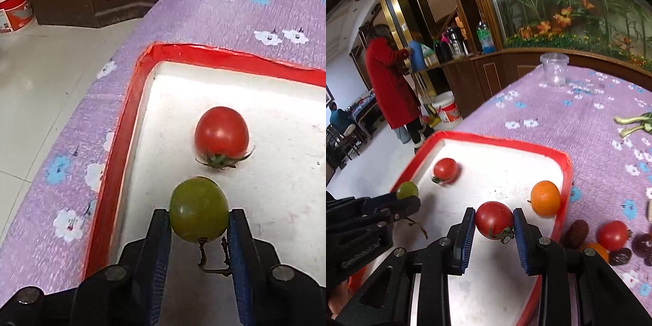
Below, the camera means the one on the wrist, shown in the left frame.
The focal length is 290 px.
the red tomato seen at 221,133 → the green grape seen at 198,214 length (mm): 56
more distant of the green grape seen at 198,214 / the red tomato seen at 221,133: red tomato
the red tomato seen at 221,133 width, estimated (mm): 31
